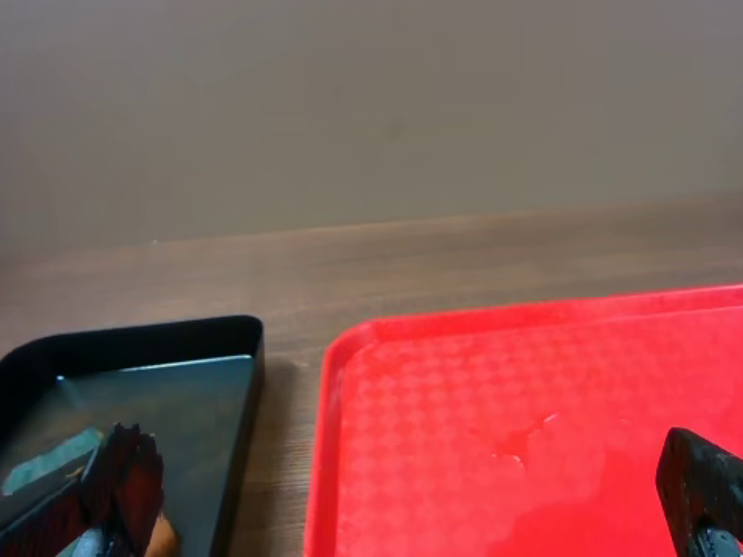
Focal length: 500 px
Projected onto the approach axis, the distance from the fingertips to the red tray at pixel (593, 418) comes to 18 centimeters.
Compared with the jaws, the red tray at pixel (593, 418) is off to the right.
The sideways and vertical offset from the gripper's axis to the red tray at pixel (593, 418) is 12 centimeters to the right and 15 centimeters down.
